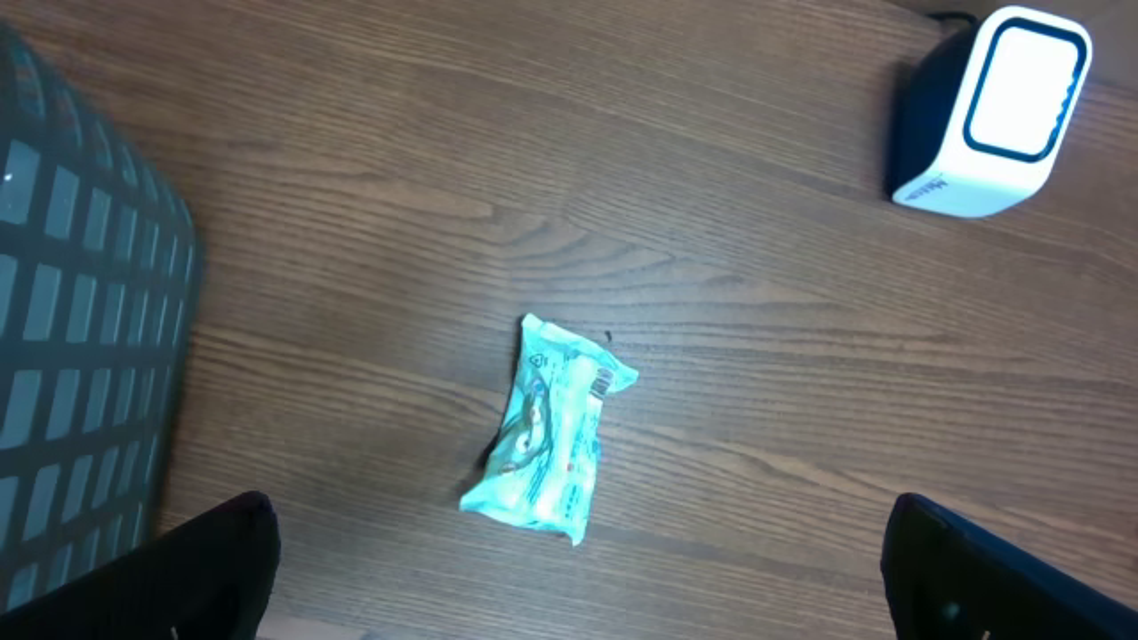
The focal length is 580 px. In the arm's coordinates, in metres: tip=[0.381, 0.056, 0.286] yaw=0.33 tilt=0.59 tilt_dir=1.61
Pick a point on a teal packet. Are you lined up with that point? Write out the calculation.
Teal packet: pixel (530, 495)
Spot straight below the gripper: (486, 418)
Offset right in the image ≈ 0.026 m
Offset up in the image ≈ -0.044 m
Image right, in the arm's axes = (cos(yaw), sin(yaw)) = (cos(0.33), sin(0.33)) = (0.946, 0.324)
Image up, in the arm's axes = (-sin(yaw), cos(yaw)) = (-0.324, 0.946)
Move = offset right * image right + offset up * image up = 0.026 * (0.946, 0.324) + (-0.044) * (-0.324, 0.946) = (0.039, -0.033) m
Target = tip + move = (0.381, 0.056) + (0.039, -0.033) = (0.420, 0.023) m
Length of the move = sqrt(0.039^2 + (-0.033)^2) = 0.051 m
Lined up (within 0.02 m)? 0.051 >= 0.02, so no
